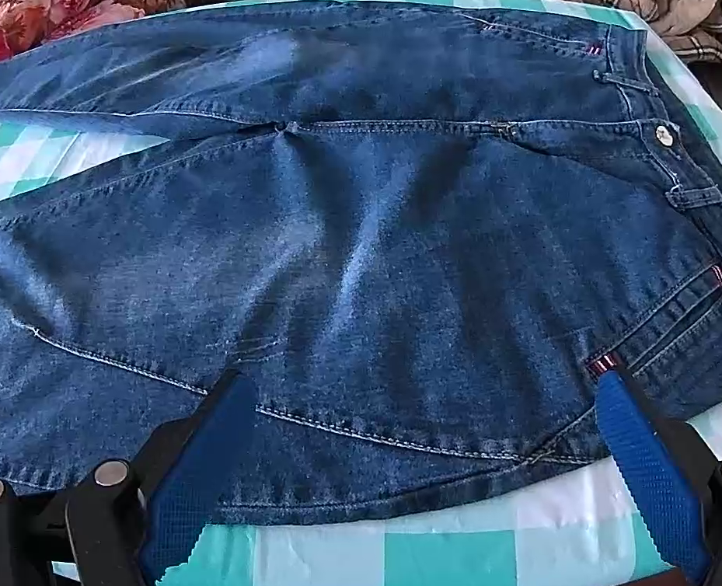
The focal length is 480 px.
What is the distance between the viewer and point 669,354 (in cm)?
20.7

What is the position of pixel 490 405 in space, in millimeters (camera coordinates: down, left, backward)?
(51, -56, -204)

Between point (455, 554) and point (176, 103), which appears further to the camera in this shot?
point (176, 103)

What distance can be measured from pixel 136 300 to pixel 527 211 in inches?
9.07

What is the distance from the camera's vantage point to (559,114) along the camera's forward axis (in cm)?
30.1

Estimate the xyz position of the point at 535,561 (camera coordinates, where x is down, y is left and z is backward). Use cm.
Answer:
(11.7, -7.0, -17.2)

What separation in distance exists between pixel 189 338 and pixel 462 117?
0.726 feet

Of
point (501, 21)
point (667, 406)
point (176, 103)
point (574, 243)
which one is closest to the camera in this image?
point (667, 406)

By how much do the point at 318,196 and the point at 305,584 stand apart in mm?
211

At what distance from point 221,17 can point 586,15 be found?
427 millimetres

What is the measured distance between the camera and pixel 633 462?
0.277ft

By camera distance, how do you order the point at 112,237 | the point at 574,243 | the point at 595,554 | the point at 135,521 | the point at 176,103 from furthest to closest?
the point at 176,103, the point at 112,237, the point at 574,243, the point at 595,554, the point at 135,521

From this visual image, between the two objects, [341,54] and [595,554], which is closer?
[595,554]

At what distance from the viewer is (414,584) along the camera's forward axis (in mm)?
174

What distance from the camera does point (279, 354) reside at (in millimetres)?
229

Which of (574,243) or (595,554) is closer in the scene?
(595,554)

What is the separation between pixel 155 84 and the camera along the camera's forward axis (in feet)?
1.231

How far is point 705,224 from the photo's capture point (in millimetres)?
247

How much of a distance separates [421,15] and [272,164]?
253 millimetres

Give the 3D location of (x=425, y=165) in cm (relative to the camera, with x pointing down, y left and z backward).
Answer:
(-7.8, -3.9, -28.4)

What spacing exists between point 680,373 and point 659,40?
1.453 feet

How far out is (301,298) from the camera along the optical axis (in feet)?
0.805

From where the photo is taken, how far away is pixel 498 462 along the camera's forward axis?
0.619 ft
